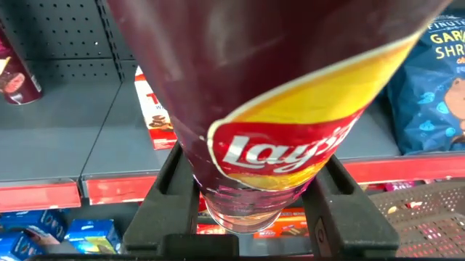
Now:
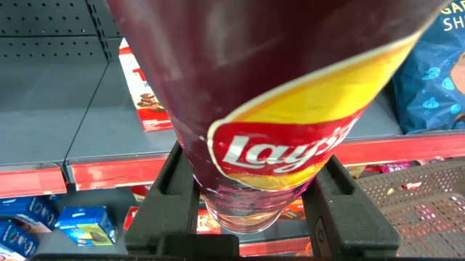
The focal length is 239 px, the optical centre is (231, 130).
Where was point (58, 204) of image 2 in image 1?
[67, 217]
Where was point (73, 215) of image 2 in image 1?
[82, 228]
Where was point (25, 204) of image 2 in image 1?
[37, 215]
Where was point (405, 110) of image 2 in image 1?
[402, 132]
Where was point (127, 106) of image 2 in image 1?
[138, 124]
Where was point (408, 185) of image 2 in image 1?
[412, 204]
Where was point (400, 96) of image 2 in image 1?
[398, 119]
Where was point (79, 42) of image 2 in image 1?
[95, 64]
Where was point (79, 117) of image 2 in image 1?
[94, 135]
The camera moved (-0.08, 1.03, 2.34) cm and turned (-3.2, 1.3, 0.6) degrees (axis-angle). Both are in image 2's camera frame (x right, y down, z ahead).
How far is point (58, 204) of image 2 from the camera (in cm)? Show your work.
Match in image 1: (67, 217)
Lens distortion: small
Without the rotation = (67, 217) rotated by (3.2, -1.3, -0.6) degrees = (63, 205)
Parallax in x = 63 − 58 = 5 px, too small to triangulate
Estimated depth ≈ 68.4 cm
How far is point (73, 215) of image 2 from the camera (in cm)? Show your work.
Match in image 1: (82, 228)
Lens distortion: small
Without the rotation = (82, 228) rotated by (3.2, -1.3, -0.6) degrees = (79, 216)
Parallax in x = 79 − 73 = 6 px, too small to triangulate
Estimated depth ≈ 59.5 cm
